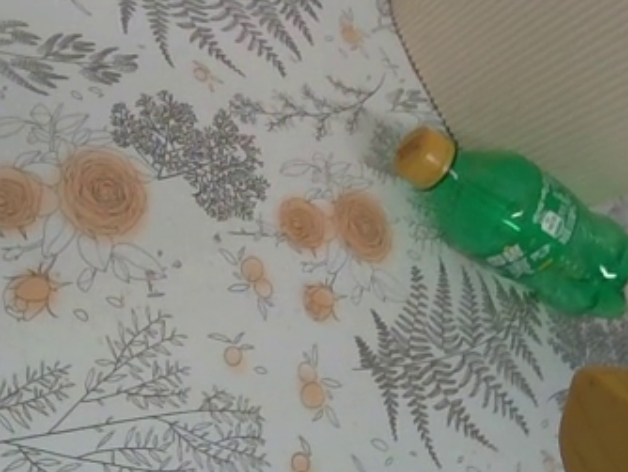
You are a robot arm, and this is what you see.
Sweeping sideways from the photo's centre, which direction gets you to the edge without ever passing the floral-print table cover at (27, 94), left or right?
right

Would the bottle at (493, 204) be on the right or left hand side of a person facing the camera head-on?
left

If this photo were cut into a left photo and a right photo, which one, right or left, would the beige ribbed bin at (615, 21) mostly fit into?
right

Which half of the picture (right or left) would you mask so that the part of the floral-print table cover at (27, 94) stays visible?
right

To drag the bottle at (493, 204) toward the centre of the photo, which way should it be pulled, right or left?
left

